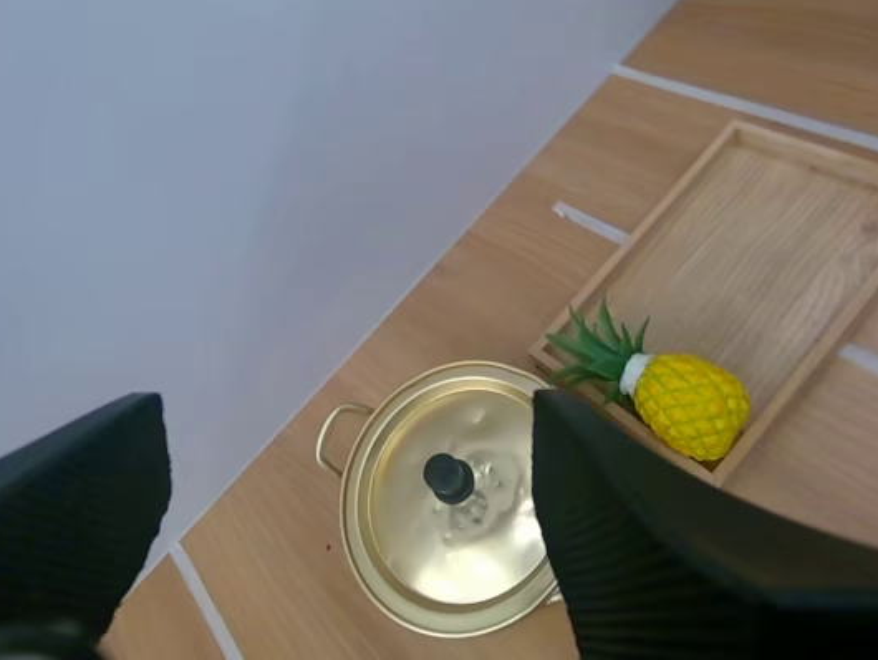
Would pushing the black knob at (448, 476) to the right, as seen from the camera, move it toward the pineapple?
yes
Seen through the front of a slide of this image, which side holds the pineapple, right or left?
right
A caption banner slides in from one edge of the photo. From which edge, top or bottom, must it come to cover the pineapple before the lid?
top
